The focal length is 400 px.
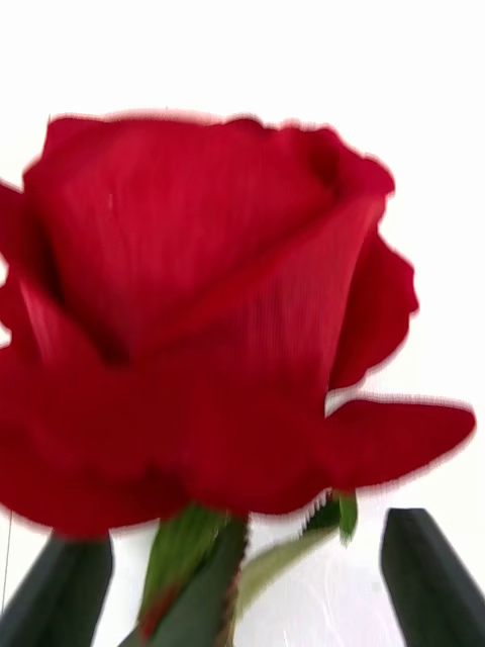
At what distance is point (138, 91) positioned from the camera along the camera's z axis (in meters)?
0.103

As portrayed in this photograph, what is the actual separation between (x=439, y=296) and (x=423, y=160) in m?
0.037

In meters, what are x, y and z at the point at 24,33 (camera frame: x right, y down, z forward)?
(-0.055, -0.075, 0.101)

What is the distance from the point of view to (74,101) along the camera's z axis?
10.4 centimetres

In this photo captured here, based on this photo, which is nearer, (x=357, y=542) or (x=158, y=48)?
(x=158, y=48)

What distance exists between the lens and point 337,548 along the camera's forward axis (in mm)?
130

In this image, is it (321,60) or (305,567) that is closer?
(321,60)

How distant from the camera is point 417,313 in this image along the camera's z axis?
0.371 ft

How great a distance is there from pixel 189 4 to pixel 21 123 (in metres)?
0.053

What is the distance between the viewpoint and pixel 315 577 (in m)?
0.132

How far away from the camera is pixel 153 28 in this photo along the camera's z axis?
3.94 inches

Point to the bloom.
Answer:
(203,325)

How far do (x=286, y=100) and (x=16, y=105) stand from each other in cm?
7.2

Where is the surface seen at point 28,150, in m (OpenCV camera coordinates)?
(-0.057, -0.048, 0.107)

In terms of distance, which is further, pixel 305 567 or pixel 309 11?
pixel 305 567

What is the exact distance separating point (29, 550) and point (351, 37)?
0.182 metres

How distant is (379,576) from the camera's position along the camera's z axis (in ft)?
0.436

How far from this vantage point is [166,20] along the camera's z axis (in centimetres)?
10.0
